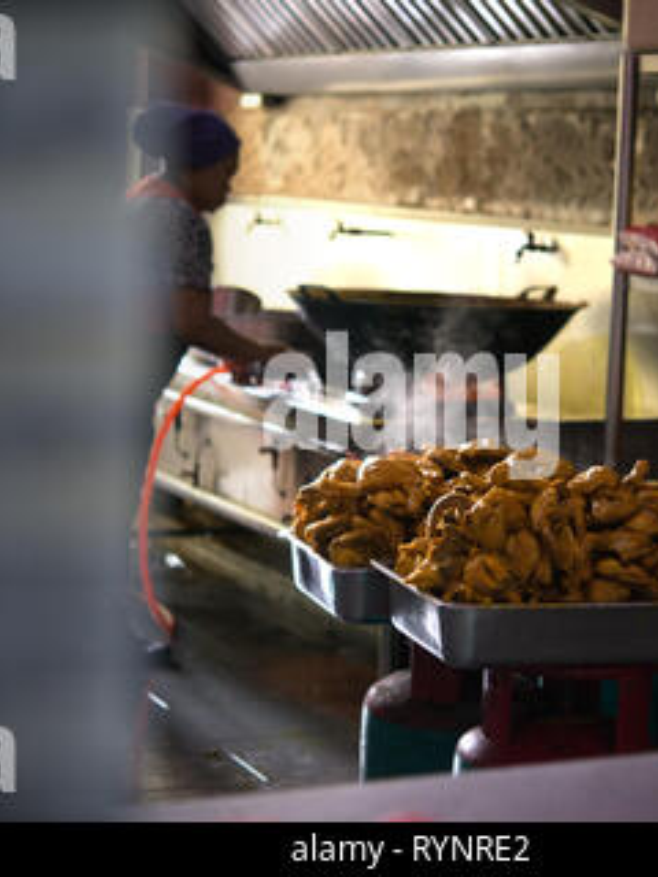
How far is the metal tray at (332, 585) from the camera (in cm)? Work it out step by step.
Opposite edges: (290, 567), (389, 608)
Real size ~ 16.1 cm
Size in pixels = sqrt((389 - 290)**2 + (608 - 567)**2) = 107 px
Focal length ~ 1570 px
Depth = focal length * real size / size in pixels = 1570 * 16.1 / 107 = 236.2 cm
